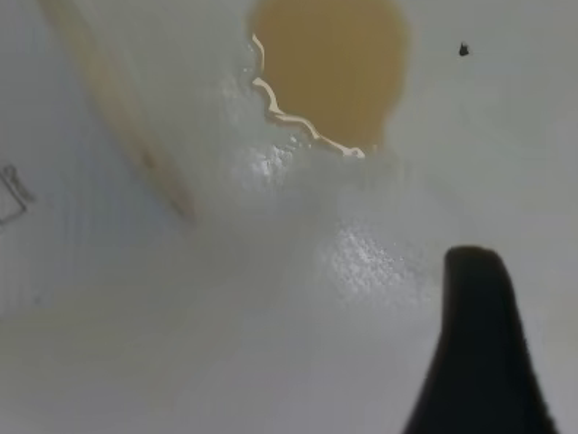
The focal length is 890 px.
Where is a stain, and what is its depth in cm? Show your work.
Location: (329, 32)
Opposite edges: (250, 22), (403, 85)
Apparent size = √((403 - 250)² + (85 - 22)²) = 165 px
True size ≈ 5.9 cm
Depth = focal length · true size / apparent size = 890 · 5.9 / 165 = 31.8 cm
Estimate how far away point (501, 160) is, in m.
0.33
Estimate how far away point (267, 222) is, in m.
0.31
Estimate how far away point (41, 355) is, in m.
0.29
